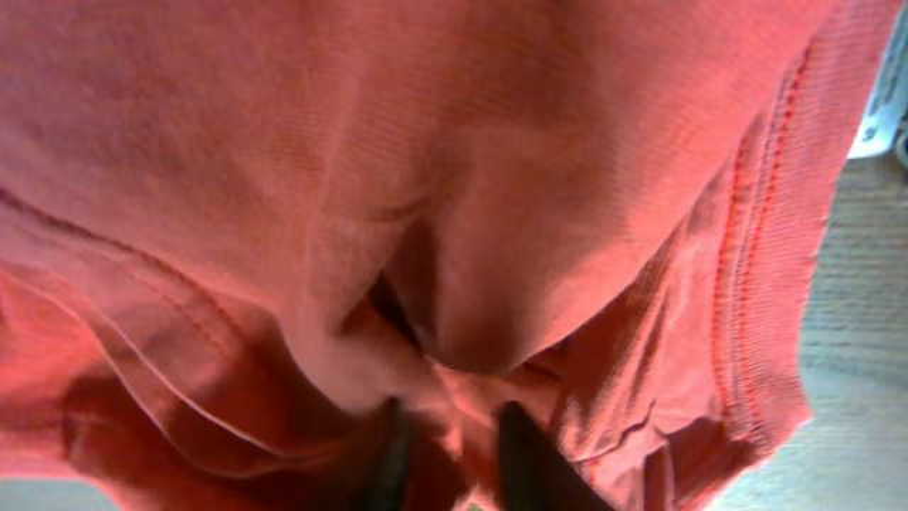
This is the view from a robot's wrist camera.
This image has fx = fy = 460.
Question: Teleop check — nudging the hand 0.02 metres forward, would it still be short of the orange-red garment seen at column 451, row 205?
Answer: nope

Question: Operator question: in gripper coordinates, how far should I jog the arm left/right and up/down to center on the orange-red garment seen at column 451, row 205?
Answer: 0.001 metres right and 0.045 metres up

